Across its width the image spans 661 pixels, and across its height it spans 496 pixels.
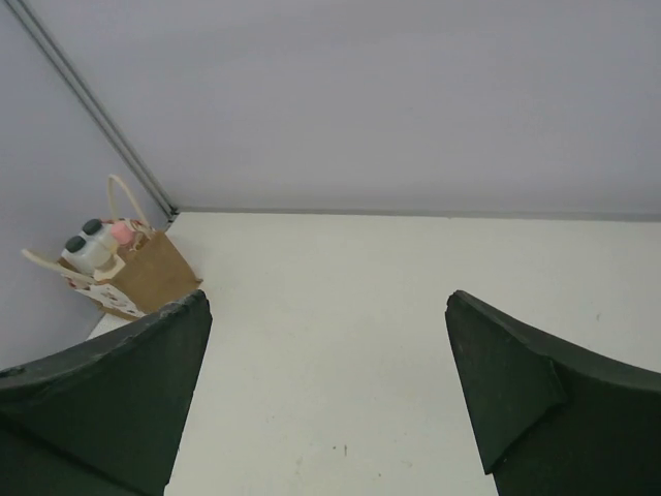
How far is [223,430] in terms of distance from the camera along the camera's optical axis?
609 mm

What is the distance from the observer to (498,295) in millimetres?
642

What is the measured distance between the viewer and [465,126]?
684 millimetres

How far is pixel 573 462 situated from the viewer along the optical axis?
0.07 metres

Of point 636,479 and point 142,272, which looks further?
point 142,272

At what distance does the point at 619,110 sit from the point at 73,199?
1041 mm

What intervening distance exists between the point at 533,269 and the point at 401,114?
344mm

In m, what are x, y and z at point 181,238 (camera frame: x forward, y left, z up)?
(0.960, 0.361, 0.030)

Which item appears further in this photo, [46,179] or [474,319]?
[46,179]

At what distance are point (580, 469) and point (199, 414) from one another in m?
0.66

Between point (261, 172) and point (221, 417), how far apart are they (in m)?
0.53

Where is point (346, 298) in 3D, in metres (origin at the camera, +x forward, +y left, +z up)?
(0.716, -0.025, -0.084)

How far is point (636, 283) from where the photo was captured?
594mm

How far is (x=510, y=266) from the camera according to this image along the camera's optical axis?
672 mm

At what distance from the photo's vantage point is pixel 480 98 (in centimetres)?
64.1

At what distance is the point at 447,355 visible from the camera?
0.60m

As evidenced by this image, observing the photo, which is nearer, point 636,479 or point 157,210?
point 636,479

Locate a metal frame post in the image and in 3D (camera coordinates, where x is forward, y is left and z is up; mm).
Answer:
(93, 110), at (889, 533, 314)
